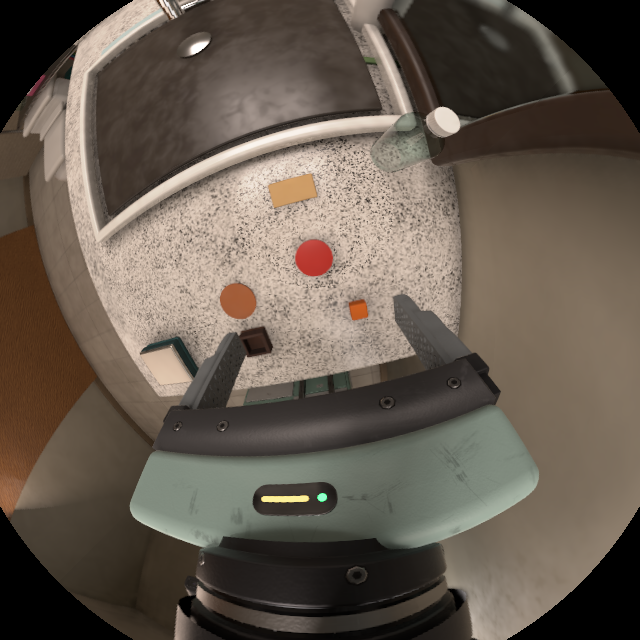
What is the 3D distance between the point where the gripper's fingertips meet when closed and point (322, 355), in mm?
300

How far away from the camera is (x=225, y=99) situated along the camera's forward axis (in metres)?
0.204

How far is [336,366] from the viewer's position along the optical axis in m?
0.460

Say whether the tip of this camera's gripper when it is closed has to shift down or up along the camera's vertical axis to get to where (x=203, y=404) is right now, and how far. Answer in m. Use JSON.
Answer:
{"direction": "down", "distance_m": 0.037}

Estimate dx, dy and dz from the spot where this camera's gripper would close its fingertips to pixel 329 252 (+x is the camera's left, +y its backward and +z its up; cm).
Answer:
(-1.8, -18.7, 11.0)

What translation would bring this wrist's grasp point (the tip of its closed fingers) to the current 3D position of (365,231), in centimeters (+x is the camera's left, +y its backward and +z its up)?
(-7.6, -18.2, 14.6)

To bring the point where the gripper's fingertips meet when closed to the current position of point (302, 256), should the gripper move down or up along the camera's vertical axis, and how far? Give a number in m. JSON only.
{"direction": "up", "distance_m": 0.104}

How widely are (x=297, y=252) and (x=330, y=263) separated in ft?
0.181

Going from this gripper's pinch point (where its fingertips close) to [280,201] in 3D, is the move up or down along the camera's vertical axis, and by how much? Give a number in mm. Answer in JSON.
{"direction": "up", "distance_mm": 185}

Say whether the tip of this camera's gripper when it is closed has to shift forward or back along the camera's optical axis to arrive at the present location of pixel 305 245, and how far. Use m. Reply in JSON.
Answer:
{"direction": "forward", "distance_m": 0.180}

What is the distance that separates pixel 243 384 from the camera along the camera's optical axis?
48.1 centimetres

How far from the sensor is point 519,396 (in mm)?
234

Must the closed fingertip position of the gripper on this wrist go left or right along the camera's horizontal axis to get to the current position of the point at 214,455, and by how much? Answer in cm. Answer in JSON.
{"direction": "left", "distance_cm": 2.7}

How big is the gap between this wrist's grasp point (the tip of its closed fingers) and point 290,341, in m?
0.283

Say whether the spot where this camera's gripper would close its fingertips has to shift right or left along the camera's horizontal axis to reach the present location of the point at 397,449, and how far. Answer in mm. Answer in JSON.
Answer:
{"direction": "right", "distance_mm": 21}

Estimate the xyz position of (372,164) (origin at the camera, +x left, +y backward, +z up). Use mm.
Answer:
(-82, -282, 242)

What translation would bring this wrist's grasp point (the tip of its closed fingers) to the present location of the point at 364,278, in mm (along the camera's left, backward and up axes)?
(-79, -219, 75)

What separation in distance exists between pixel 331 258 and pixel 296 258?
0.182 feet

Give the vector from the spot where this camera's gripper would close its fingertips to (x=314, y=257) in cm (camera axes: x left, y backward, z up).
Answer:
(0.5, -18.9, 10.3)

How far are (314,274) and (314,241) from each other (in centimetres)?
5.4
